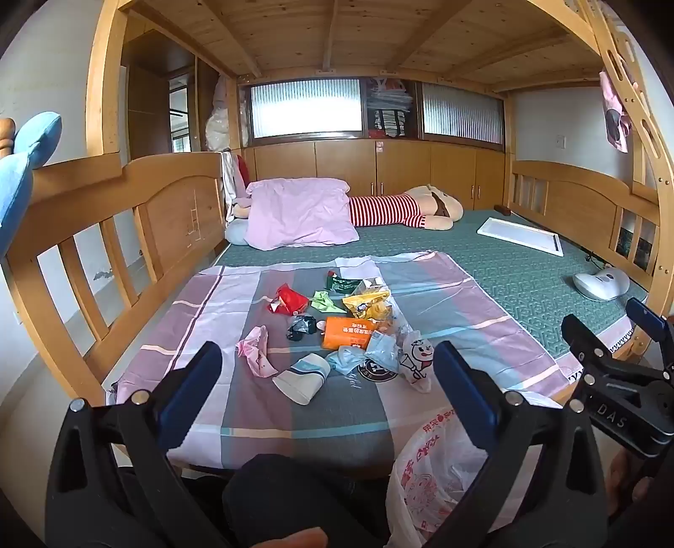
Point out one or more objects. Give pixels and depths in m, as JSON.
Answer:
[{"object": "white cartoon bag", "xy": [415, 358], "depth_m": 0.416}, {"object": "orange packet", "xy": [348, 333], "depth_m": 0.508}, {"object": "striped sheet", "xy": [442, 304], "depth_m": 0.641}, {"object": "striped plush toy", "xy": [400, 209], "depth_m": 1.287}, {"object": "green mattress", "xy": [527, 278], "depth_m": 0.720}]

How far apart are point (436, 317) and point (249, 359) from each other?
0.443m

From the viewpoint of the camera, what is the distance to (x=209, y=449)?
30.9 centimetres

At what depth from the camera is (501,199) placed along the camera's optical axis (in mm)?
1628

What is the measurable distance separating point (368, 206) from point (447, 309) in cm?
80.1

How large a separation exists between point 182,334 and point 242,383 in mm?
249

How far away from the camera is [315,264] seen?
0.918m

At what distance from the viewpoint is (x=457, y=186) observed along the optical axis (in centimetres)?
159.1

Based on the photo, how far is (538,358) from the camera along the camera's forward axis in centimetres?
40.4

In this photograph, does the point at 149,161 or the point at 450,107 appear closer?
the point at 149,161

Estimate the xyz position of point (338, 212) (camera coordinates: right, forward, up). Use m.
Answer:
(0.058, 1.183, 0.274)

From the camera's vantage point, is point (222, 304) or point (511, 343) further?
point (222, 304)

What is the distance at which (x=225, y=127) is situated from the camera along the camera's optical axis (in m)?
1.351

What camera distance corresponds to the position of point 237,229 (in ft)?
3.780

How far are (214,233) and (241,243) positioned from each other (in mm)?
134

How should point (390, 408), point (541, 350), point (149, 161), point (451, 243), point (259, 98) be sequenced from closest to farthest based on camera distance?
point (390, 408) → point (541, 350) → point (149, 161) → point (451, 243) → point (259, 98)

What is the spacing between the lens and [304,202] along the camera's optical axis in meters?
1.168

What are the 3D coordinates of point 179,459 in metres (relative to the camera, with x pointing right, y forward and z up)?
(-0.235, 0.281, -0.301)
